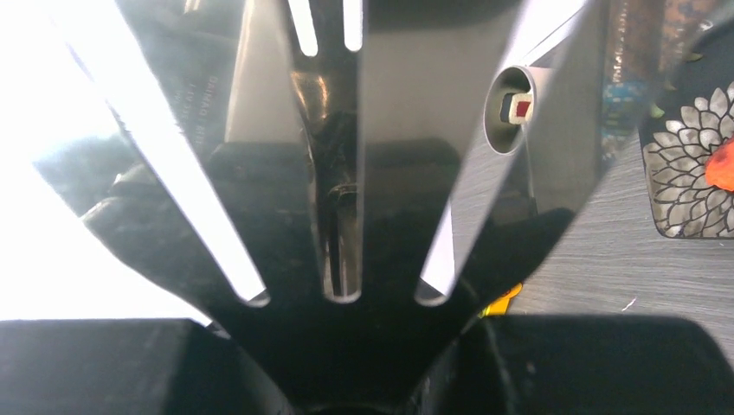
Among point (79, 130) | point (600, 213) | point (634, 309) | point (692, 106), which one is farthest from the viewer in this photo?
point (600, 213)

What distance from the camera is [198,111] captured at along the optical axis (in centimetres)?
6.0

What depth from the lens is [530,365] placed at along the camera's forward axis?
3.2 centimetres

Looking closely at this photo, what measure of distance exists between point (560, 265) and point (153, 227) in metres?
0.530

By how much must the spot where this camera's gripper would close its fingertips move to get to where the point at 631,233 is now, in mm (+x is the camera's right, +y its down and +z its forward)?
(288, 4, 243)

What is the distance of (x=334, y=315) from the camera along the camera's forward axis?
0.071 metres

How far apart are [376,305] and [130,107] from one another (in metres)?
0.054

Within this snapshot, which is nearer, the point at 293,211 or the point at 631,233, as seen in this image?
the point at 293,211

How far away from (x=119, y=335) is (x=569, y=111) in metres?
0.068

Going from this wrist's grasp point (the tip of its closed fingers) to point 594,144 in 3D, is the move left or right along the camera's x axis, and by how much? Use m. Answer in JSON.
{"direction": "right", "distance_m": 0.042}

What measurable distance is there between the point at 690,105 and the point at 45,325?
43.7 centimetres

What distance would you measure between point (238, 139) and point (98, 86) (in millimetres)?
23

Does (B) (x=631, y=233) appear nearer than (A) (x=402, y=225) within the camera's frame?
No

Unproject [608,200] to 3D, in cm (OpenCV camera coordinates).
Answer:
(27.8, -1.3, 41.9)

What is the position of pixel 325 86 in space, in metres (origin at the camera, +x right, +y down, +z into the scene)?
(-0.006, -0.021, 0.061)

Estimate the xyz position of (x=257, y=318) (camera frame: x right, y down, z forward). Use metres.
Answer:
(-0.020, 0.021, 0.072)

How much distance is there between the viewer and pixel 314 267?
0.230ft

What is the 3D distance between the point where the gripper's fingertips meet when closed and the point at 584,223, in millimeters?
410

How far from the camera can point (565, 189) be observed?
0.066 m

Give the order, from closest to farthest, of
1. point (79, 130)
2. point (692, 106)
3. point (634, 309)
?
point (79, 130)
point (692, 106)
point (634, 309)

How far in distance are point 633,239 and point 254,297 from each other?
0.441 meters

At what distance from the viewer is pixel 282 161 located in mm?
64

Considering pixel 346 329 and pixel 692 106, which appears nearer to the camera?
pixel 346 329

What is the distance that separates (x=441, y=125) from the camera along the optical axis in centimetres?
6.1

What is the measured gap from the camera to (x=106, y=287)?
2.492ft

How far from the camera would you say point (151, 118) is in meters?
0.061

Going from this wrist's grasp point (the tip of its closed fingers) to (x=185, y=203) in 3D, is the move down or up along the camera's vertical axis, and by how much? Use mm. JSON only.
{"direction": "up", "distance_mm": 20}
